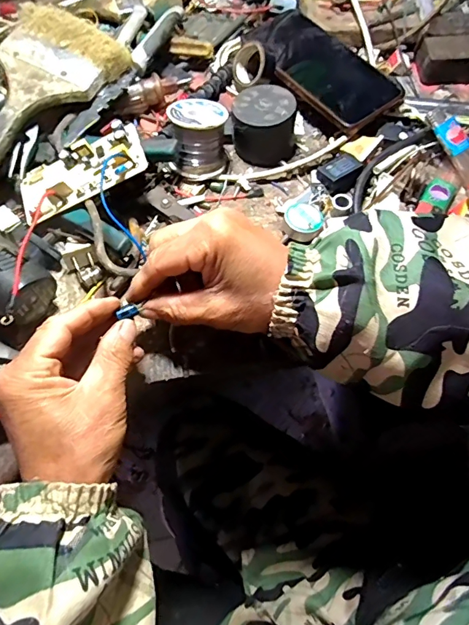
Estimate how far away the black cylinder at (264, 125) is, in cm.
41.0
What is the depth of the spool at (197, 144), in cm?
39.9
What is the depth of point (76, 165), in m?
0.350
